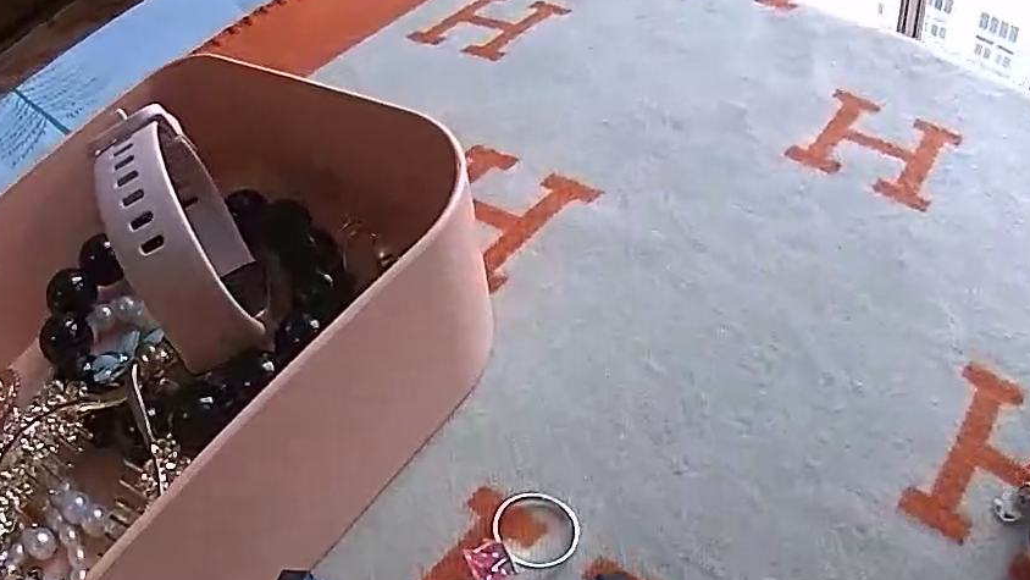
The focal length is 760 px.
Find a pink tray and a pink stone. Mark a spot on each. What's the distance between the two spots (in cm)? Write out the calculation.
Pink tray: at (292, 496), depth: about 13.1 cm
Pink stone: at (530, 536), depth: about 14.5 cm
Difference in the image plane: about 4.5 cm
Depth difference = 14.5 - 13.1 = 1.4 cm
Straight-line distance = sqrt(difference in the image plane^2 + depth difference^2) = sqrt(4.5^2 + 1.4^2) = 4.7 cm
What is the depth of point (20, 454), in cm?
16.0
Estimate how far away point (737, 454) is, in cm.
14.6
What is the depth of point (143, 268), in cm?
13.4
